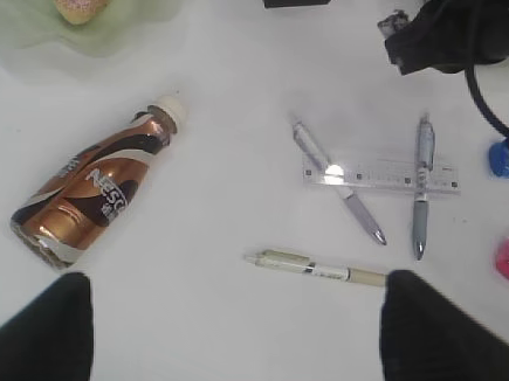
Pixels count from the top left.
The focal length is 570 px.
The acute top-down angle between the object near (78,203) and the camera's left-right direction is 52 degrees.
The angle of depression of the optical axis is 68 degrees.
